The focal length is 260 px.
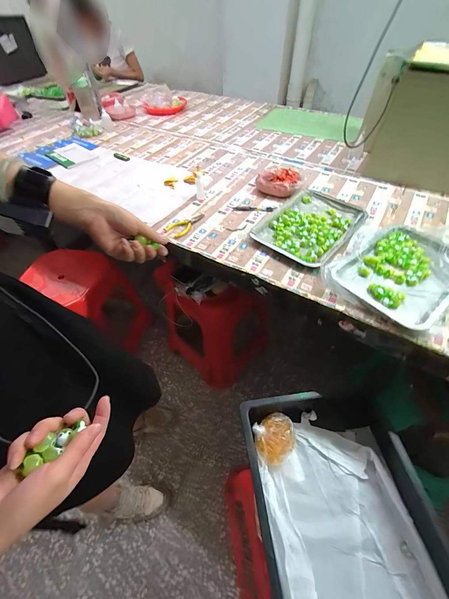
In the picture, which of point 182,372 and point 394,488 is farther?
point 182,372

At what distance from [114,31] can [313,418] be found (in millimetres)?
2880

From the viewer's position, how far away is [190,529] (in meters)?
0.904

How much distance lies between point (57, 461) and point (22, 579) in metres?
1.078

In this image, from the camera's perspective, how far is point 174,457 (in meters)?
1.041

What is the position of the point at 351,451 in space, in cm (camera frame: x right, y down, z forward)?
(28.8, 34.4, 59.0)

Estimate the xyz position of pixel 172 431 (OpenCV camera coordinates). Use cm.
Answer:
(-21.9, 55.7, 110.0)

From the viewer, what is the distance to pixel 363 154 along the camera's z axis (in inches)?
41.17

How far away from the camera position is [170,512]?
93.4cm

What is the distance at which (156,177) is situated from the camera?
38.80 inches

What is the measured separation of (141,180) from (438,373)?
1.059 meters

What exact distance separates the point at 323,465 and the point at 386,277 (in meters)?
0.451

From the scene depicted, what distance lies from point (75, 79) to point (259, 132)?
982 millimetres

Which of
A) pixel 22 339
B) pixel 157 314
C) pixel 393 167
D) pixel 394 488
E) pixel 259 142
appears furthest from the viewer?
pixel 157 314

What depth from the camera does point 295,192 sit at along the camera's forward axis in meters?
0.824

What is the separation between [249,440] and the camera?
557mm

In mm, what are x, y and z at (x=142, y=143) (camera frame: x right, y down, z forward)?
(-390, -743, 1239)

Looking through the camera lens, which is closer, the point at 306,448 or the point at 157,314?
the point at 306,448

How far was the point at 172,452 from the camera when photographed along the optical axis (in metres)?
1.054

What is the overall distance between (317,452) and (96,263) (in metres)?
1.025

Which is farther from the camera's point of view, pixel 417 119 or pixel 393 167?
pixel 393 167

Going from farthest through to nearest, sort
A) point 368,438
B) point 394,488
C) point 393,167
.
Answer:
point 393,167 → point 368,438 → point 394,488

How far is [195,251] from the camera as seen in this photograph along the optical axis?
2.273 ft
